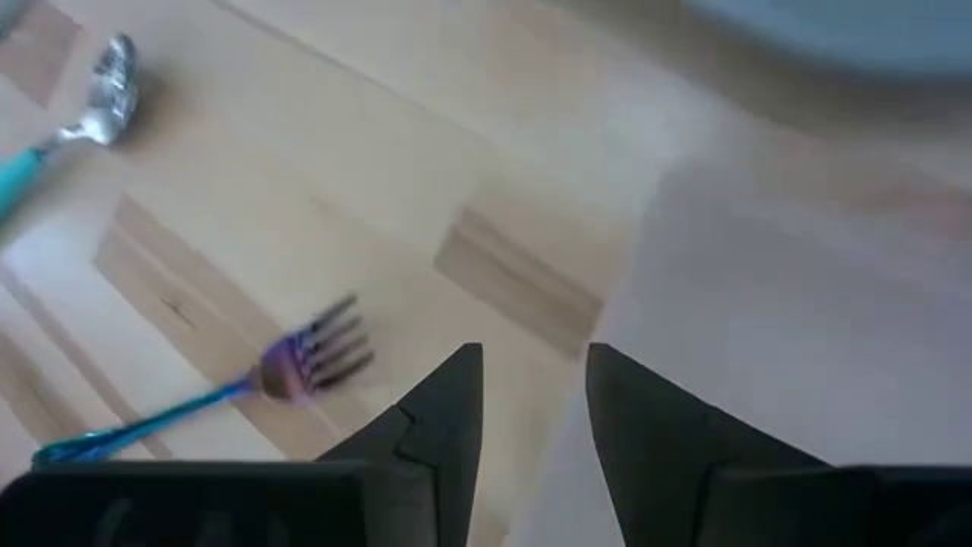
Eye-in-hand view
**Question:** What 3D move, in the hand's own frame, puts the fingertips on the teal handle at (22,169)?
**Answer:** Using the gripper's own axes, the move from the fingertips to the teal handle at (22,169) is 23.1 cm to the left, 2.3 cm up and 13.8 cm forward.

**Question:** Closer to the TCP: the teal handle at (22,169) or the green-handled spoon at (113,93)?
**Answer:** It's the green-handled spoon.

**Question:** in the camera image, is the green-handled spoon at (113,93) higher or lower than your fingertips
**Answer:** In the camera image, the green-handled spoon at (113,93) appears higher than the fingertips.

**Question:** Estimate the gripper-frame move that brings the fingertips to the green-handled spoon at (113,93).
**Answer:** Move the gripper 16.9 cm to the left, 5.6 cm up and 12.4 cm forward.

